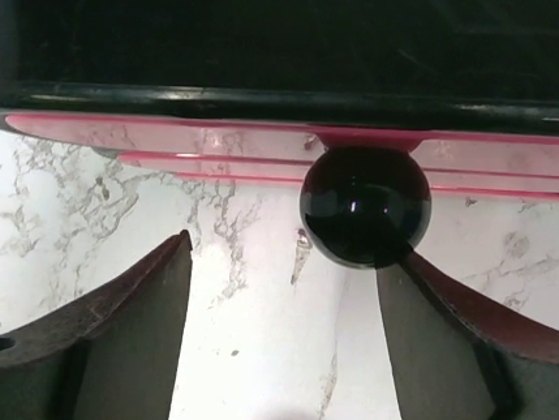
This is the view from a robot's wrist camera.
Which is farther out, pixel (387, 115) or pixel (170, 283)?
Pixel (170, 283) lies farther out.
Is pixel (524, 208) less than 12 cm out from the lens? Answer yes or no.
No
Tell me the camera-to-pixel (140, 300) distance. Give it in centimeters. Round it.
Its depth is about 10 cm.
